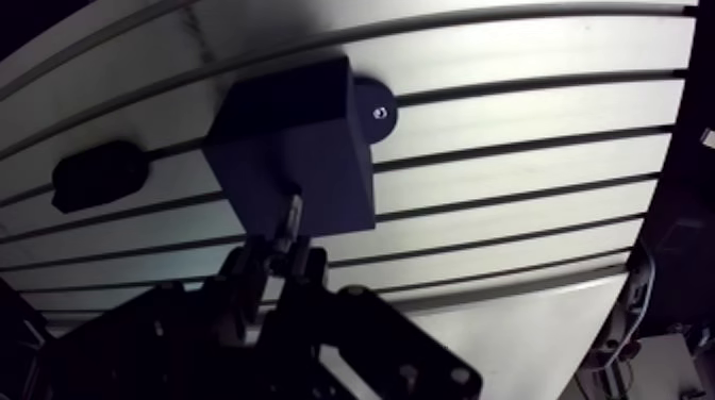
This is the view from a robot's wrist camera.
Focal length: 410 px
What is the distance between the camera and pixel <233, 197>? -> 0.21 m
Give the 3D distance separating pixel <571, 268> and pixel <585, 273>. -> 0.02 m
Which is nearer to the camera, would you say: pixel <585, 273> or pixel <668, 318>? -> pixel <585, 273>
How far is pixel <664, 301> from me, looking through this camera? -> 2.26 m
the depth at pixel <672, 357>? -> 2.45 m
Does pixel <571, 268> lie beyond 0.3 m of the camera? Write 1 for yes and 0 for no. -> 1
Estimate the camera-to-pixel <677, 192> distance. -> 1.55 m
